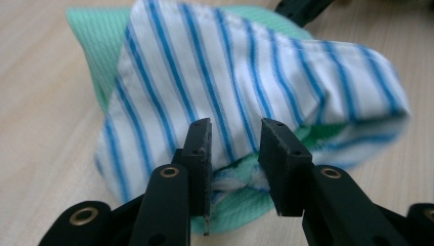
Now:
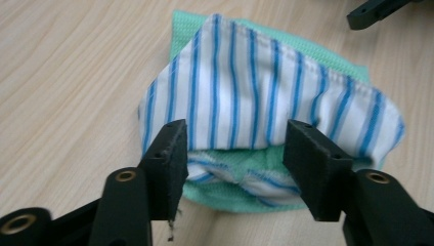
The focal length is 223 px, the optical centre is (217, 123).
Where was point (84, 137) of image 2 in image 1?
out of view
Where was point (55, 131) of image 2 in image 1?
out of view
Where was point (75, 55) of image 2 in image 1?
out of view
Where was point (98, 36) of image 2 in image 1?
out of view
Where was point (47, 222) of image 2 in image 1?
on the gripper
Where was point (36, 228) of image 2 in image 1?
on the gripper
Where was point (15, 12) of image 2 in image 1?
out of view
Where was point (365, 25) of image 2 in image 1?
moved
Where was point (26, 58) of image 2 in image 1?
out of view
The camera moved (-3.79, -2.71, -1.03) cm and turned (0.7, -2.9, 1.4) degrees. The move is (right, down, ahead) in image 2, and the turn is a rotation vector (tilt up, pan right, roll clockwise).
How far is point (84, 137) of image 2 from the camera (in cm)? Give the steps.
In image 1: out of view, so can't triangulate
Depth by eye ≈ 15.4 cm
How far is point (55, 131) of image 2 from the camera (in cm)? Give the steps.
In image 1: out of view, so can't triangulate
Depth by eye ≈ 15.4 cm
